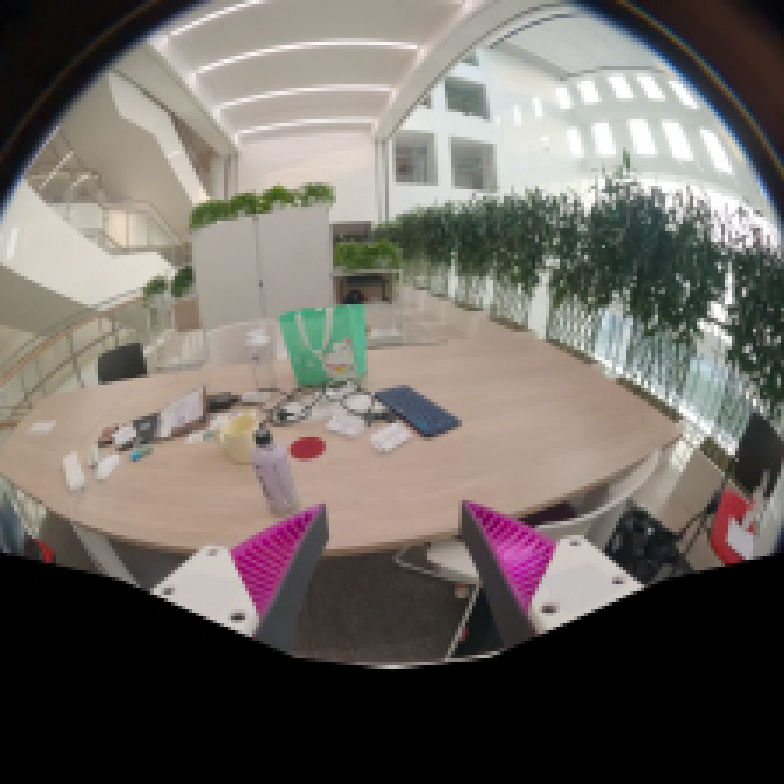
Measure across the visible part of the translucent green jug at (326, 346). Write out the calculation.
Actual size ≈ 26.3 cm
Edge pixels: (289, 350), (366, 343)
Size in pixels = √((366 − 289)² + (350 − 343)²) = 77 px
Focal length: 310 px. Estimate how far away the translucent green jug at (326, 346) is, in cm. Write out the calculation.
Distance = focal length × actual size / size in pixels = 310 × 26.3 / 77 = 105.9 cm
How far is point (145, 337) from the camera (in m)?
3.548
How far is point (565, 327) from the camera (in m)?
2.447
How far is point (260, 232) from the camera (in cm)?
255.7
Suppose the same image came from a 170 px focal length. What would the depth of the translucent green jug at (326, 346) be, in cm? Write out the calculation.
Distance = focal length × actual size / size in pixels = 170 × 26.3 / 77 = 58.1 cm
